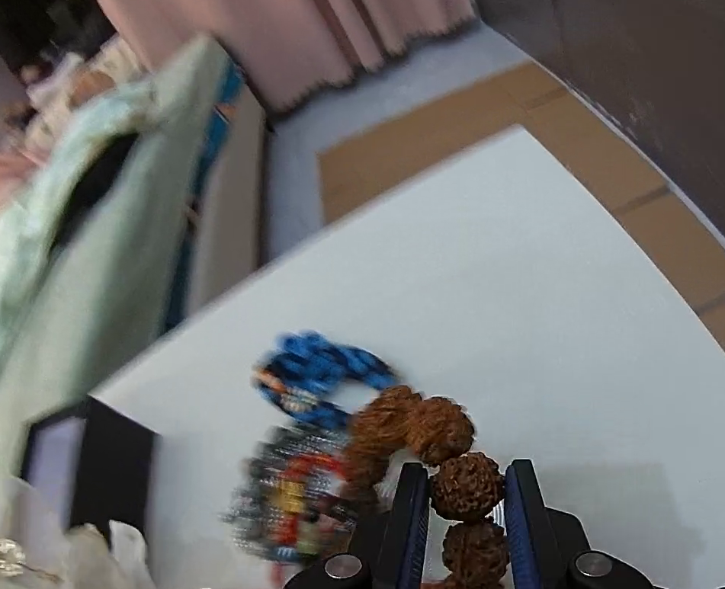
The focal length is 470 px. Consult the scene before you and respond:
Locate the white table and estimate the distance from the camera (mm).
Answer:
(533,291), 198 mm

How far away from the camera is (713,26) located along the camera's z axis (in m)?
0.40

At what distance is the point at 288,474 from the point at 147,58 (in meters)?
1.65

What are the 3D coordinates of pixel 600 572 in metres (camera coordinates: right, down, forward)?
(0.038, 0.047, 0.061)

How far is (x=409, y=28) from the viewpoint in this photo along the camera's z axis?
4.664 feet

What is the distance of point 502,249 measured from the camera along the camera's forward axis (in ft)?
0.72

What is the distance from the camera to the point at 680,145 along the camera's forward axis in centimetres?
62.8

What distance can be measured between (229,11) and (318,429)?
1521mm

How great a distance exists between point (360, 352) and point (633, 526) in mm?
140

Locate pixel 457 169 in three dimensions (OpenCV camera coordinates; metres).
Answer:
(0.054, -0.076, 0.274)

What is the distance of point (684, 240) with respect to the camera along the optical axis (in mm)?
630

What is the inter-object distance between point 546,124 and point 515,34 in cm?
47.1

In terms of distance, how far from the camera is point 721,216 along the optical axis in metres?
0.58

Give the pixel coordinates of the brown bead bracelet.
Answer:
(449, 504)

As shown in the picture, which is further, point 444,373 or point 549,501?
point 444,373

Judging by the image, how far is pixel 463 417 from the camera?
125mm

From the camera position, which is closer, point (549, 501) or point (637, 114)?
point (549, 501)

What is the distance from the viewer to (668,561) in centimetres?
10.9

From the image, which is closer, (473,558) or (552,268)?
(473,558)
